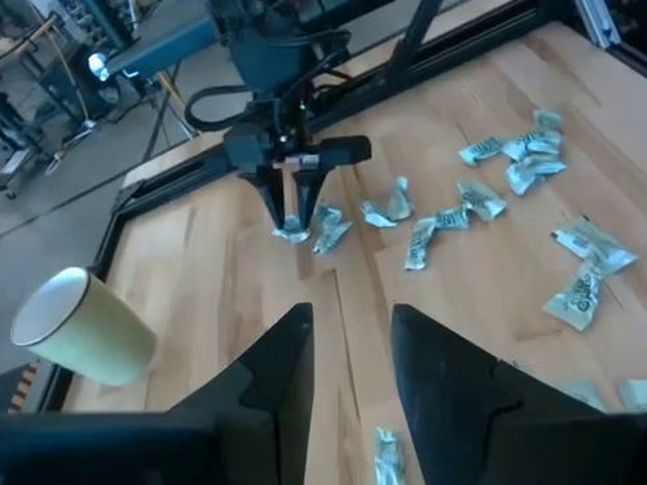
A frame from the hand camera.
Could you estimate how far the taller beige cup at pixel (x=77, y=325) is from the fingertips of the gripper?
about 39.7 cm
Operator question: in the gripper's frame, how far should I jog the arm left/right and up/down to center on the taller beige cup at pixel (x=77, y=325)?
left by 24.0 cm / down by 16.0 cm
